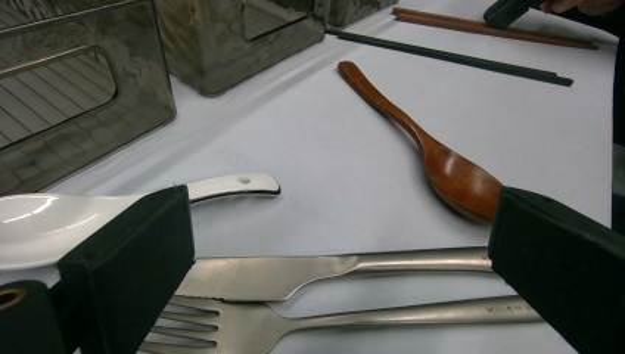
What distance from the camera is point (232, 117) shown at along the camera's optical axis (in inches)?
8.69

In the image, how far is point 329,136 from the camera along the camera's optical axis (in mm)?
220

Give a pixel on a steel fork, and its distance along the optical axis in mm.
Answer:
(332, 322), 135 mm

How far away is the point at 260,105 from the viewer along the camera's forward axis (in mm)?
233

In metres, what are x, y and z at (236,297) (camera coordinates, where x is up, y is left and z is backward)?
(-0.052, 0.033, -0.137)

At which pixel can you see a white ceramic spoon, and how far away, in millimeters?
(67,217), 144 millimeters

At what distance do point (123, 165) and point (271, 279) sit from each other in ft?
0.361

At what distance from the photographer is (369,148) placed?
217 millimetres

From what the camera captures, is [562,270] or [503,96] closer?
[562,270]

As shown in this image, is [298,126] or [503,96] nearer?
[298,126]

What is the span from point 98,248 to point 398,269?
0.129 meters

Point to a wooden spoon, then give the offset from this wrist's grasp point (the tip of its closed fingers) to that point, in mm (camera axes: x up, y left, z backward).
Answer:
(442, 158), offset (19, -72, -86)

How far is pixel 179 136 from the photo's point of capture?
0.202 metres

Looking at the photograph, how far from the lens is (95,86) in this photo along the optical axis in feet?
0.713

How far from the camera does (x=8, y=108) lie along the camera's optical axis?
0.196m

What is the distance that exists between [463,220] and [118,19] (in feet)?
0.684

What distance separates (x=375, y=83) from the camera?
274 mm

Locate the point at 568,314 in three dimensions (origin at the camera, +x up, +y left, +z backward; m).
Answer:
(-0.029, -0.054, -0.067)

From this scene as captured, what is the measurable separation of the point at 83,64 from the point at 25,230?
0.498 feet

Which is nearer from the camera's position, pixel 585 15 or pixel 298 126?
pixel 298 126
